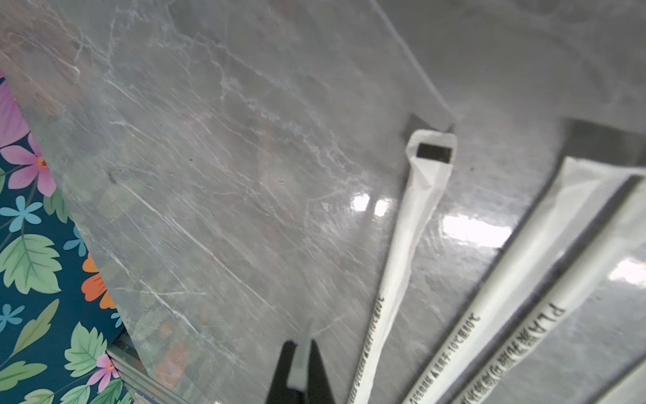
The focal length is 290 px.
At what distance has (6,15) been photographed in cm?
14.5

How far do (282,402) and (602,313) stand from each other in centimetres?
10.8

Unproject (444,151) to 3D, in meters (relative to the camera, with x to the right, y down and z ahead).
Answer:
(0.039, -0.015, 0.097)

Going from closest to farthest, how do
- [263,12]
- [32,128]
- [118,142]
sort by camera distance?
[263,12] < [118,142] < [32,128]

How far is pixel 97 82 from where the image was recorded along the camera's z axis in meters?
0.143

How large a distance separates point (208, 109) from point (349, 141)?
65 mm

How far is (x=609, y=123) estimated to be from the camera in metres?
0.079

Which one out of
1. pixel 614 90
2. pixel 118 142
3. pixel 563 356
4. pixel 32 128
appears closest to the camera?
pixel 614 90

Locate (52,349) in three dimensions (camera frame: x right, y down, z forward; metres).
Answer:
(-0.318, 0.162, 0.331)

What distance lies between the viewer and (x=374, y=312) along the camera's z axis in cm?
14.8

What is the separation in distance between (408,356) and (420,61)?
0.131m

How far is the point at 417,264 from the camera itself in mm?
124

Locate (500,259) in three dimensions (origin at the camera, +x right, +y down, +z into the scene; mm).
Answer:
(62, 19, 109)

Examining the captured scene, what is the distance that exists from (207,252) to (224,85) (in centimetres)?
10.4

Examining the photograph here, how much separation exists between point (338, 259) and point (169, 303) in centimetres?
17.7

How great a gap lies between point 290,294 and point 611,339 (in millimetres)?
131

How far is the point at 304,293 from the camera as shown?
162mm

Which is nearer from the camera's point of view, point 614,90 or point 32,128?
point 614,90

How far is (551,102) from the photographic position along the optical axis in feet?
0.265

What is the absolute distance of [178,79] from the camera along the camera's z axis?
12.3 centimetres

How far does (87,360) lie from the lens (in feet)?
1.233

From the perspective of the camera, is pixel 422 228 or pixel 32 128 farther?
pixel 32 128

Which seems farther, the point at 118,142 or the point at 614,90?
the point at 118,142
